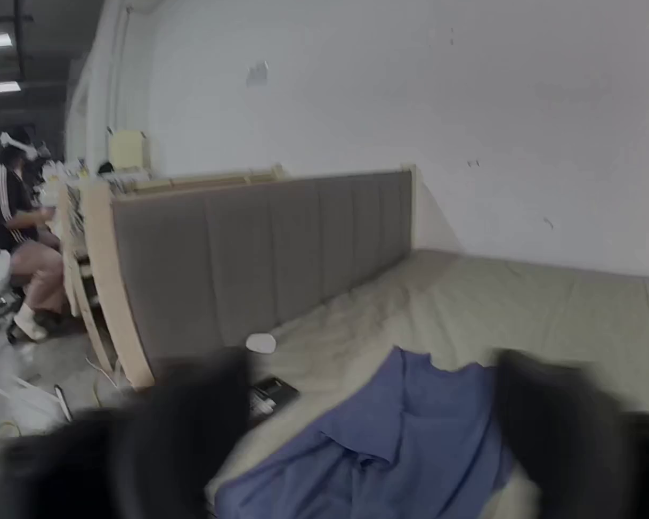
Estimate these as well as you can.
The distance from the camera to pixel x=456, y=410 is 42 cm.
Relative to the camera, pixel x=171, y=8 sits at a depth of 245 cm.
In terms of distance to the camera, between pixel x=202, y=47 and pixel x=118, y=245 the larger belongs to pixel x=202, y=47.
